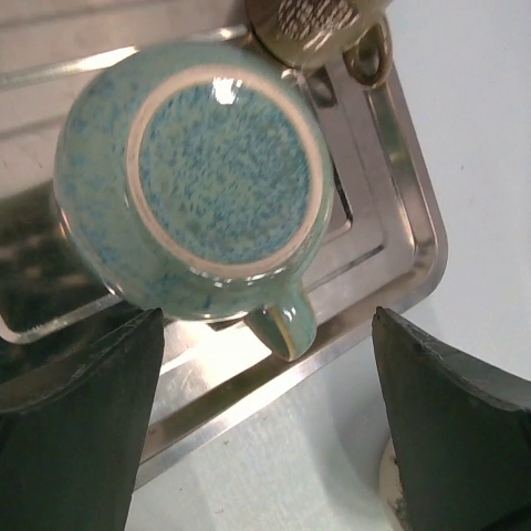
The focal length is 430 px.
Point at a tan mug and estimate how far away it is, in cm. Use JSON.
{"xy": [303, 32], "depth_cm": 22.4}
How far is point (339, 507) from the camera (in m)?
0.28
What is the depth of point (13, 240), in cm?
18.8
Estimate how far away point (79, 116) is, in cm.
12.8
